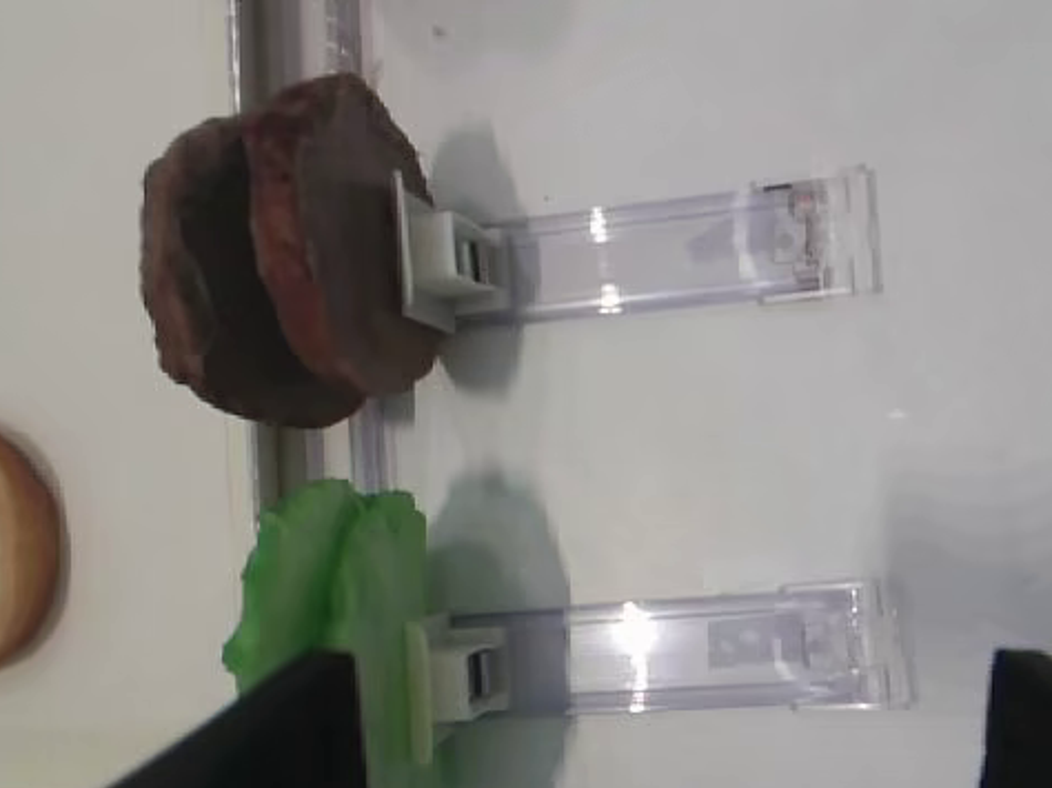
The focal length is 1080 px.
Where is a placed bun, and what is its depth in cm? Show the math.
Pixel: (9, 527)
Opposite edges: (8, 442), (8, 658)
Size in the image = 658 - 442 = 216 px
True size: about 7.6 cm
Distance = focal length * true size / size in the image = 1080 * 7.6 / 216 = 38.0 cm
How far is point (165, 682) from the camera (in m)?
0.381
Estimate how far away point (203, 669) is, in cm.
37.8
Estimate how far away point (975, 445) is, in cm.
32.5
